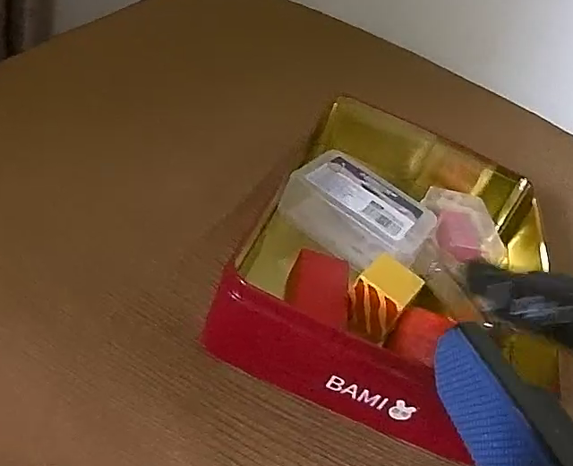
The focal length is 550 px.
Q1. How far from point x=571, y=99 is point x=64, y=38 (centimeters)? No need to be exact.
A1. approximately 63 centimeters

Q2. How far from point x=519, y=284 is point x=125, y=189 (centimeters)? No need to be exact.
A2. approximately 25 centimeters

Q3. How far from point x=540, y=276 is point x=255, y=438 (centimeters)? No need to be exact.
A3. approximately 15 centimeters

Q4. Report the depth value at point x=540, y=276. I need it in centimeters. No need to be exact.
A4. approximately 20 centimeters

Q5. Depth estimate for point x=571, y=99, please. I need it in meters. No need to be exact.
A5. approximately 0.66 meters

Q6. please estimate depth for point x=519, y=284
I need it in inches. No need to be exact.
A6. approximately 8 inches

